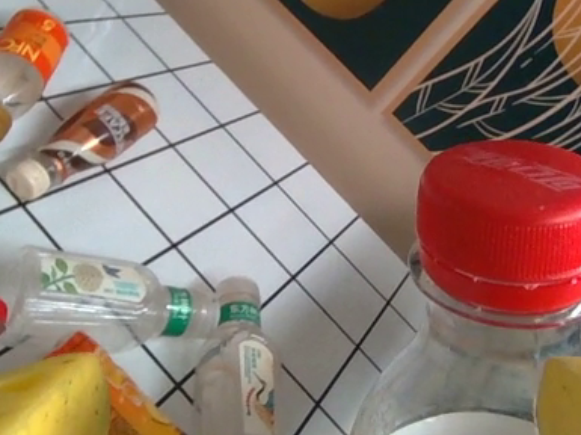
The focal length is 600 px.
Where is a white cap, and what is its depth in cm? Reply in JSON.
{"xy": [26, 177], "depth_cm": 48.7}
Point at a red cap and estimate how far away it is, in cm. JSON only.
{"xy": [513, 212], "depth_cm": 8.6}
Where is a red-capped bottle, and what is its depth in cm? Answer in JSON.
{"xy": [509, 252], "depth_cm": 8.7}
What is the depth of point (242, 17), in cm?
88.4
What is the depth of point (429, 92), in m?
0.794
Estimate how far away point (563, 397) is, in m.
0.085
